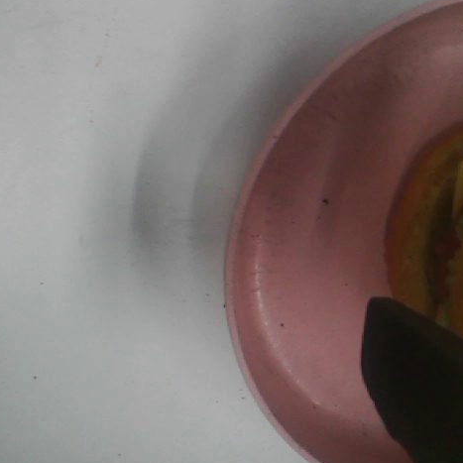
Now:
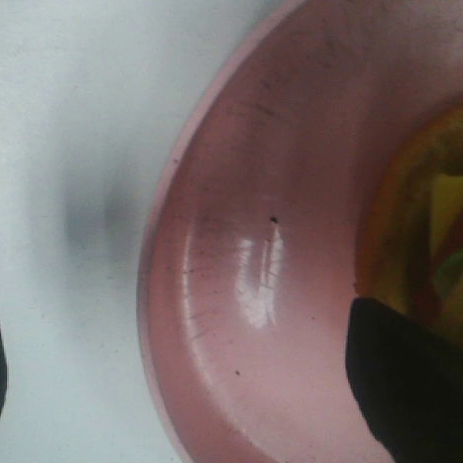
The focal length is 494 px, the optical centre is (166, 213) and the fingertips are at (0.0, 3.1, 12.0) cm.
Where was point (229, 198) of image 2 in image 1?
[295, 181]
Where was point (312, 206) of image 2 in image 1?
[358, 196]
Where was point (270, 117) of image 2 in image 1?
[333, 121]
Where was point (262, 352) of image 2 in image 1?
[302, 309]
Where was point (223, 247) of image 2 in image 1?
[284, 219]
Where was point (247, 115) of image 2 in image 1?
[318, 118]
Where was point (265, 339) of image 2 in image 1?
[306, 298]
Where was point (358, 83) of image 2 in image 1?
[401, 102]
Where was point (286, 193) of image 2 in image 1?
[337, 181]
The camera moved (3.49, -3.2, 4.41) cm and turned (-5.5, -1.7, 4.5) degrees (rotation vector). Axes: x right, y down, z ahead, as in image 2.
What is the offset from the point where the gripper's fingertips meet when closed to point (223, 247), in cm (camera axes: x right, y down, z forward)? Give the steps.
Same point in image 1: (284, 219)
Lens distortion: small
Corrected for the turn = (284, 219) rotated by (5.5, 1.7, -4.5) degrees = (298, 161)
Parallax in y = 161 - 247 = -86 px
Pixels from centre = 161 - 213 = -52 px
Depth = (focal length * move down - pixels from centre * move ahead) / parallax = (494 * (-3.2) - (-52) * 4.41) / (-86) = (-1580.8 - (-229.32)) / (-86) = -1351.48 / (-86) = 15.7 cm
Right of the camera = (x - centre x) * depth / focal length = (223 - 166) * 15.7 / 494 = 1.8 cm
Down from the camera = (y - centre y) * depth / focal length = (247 - 213) * 15.7 / 494 = 1.1 cm
Offset = (right, down, depth) - fingertips = (1.8, 1.1, 15.7) - (0.0, 3.1, 12.0) = (1.8, -2.0, 3.7) cm
Between the fingers? no
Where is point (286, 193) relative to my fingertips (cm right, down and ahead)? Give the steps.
Same point in image 1: (337, 181)
Lens distortion: small
Corrected for the turn = (337, 181) rotated by (5.5, 1.7, -4.5) degrees = (351, 118)
Parallax in y = 118 - 193 = -75 px
Pixels from centre = 118 - 213 = -95 px
Depth = (focal length * move down - pixels from centre * move ahead) / parallax = (494 * (-3.2) - (-95) * 4.41) / (-75) = (-1580.8 - (-418.95)) / (-75) = -1161.85 / (-75) = 15.5 cm
Right of the camera = (x - centre x) * depth / focal length = (286 - 166) * 15.5 / 494 = 3.8 cm
Down from the camera = (y - centre y) * depth / focal length = (193 - 213) * 15.5 / 494 = -0.6 cm
Offset = (right, down, depth) - fingertips = (3.8, -0.6, 15.5) - (0.0, 3.1, 12.0) = (3.8, -3.7, 3.5) cm
Between the fingers? no
